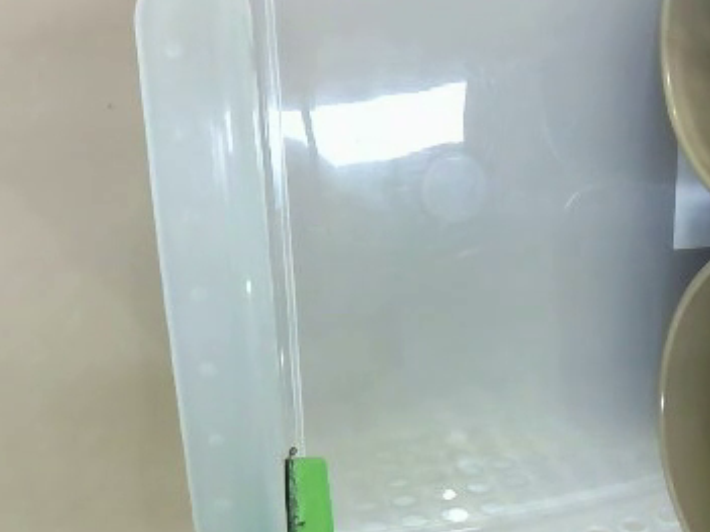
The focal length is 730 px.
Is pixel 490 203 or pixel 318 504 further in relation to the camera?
pixel 490 203

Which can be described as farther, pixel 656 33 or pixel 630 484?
pixel 630 484

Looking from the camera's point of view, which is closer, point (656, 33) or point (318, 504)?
point (318, 504)

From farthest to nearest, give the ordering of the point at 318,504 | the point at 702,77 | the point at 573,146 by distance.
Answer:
1. the point at 573,146
2. the point at 702,77
3. the point at 318,504

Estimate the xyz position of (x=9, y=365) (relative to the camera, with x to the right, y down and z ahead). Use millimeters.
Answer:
(-101, 29, 196)

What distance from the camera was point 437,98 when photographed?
17.9cm

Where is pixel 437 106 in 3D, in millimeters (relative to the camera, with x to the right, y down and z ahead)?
(21, -40, 180)

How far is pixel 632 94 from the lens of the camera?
0.182 m

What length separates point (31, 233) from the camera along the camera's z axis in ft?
0.615

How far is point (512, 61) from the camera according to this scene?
0.573 feet

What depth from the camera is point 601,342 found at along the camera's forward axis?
0.212 metres

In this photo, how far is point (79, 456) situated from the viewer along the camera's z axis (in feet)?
0.673

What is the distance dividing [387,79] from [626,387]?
4.69 inches

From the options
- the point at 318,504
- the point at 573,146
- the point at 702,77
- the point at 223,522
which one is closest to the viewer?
the point at 223,522

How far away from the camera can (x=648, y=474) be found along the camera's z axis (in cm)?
21.7

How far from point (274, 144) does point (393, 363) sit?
0.069 meters

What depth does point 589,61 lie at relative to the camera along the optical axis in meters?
0.176

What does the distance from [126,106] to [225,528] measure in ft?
0.395

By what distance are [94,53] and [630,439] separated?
7.60 inches

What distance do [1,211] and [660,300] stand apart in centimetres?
19.4

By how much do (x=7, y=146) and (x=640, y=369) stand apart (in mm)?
197

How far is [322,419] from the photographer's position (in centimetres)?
20.7

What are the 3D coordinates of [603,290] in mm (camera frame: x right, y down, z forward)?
(73, 7, 208)
